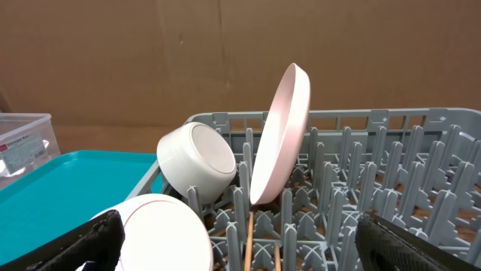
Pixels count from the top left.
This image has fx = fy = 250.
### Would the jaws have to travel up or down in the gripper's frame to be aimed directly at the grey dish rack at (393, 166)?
Down

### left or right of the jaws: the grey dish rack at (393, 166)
Right

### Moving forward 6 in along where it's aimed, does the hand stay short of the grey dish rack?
Yes

